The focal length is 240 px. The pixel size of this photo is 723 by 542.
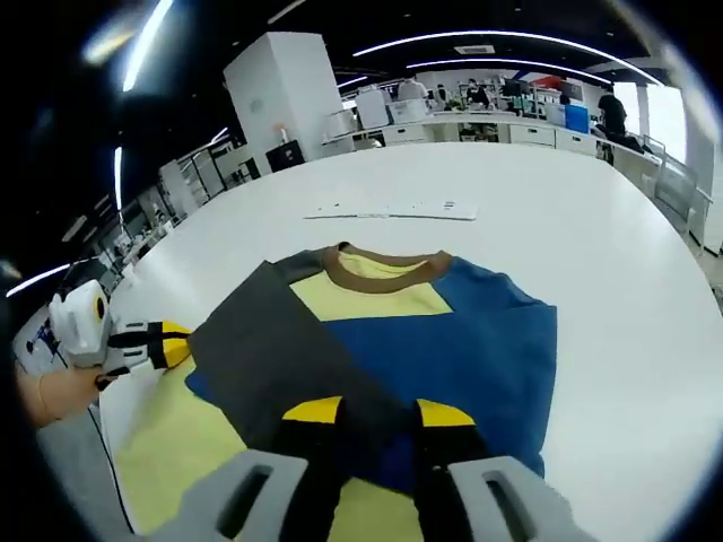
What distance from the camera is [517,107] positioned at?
3.30m

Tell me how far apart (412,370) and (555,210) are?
0.999 feet

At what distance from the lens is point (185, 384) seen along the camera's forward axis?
16.9cm

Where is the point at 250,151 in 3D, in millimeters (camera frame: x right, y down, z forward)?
(-1662, -1855, 2512)

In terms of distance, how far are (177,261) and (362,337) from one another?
0.65 m

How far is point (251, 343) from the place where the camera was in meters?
0.20

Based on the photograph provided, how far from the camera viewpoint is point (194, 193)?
4522mm

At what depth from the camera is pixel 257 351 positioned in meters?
0.19

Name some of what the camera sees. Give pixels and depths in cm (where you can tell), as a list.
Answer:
- white pillar (294,90): 187.3 cm
- T-shirt (453,340): 15.6 cm
- template (170,440)

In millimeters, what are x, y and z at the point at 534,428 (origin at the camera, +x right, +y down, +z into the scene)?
(89, 77, 93)

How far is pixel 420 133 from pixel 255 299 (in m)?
2.15

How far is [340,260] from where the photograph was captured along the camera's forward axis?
258 mm

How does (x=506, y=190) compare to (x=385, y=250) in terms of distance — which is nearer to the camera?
(x=385, y=250)

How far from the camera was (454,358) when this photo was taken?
0.477 ft

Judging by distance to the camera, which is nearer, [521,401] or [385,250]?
[521,401]

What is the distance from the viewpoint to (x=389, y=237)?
11.24 inches

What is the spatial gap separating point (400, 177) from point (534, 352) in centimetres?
43.5

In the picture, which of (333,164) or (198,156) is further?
(198,156)
